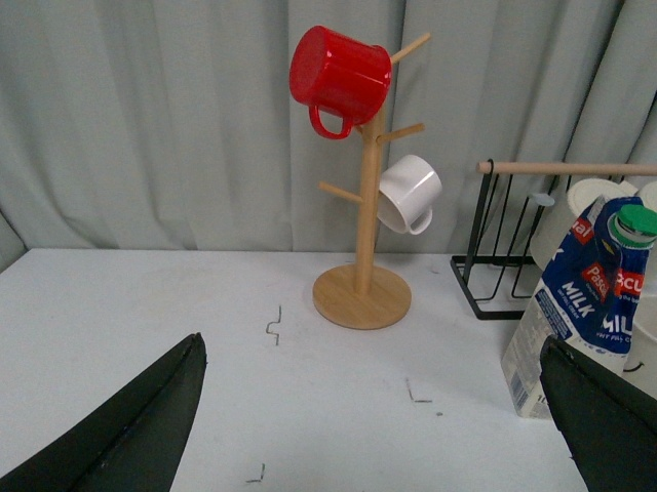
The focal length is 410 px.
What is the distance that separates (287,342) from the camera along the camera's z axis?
46.0cm

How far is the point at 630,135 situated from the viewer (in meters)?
0.506

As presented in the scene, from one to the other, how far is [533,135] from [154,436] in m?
0.542

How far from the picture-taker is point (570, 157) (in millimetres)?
529

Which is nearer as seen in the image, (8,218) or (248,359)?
(248,359)

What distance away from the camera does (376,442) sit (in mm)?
358

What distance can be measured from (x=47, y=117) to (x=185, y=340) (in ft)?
1.727

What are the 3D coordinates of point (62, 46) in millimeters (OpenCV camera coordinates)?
(-282, -218, 429)

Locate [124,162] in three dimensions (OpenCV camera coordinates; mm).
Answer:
(-256, -113, 511)

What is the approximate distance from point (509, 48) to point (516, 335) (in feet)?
1.039

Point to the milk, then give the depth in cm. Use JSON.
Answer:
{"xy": [575, 309], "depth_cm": 33.4}

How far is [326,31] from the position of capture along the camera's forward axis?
1.113 feet

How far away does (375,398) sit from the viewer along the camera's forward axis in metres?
0.398

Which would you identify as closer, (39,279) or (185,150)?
(185,150)

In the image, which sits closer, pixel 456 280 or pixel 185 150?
pixel 185 150

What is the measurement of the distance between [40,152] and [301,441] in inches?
18.64

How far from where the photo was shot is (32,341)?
0.454 metres

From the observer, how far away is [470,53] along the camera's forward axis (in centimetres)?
44.1
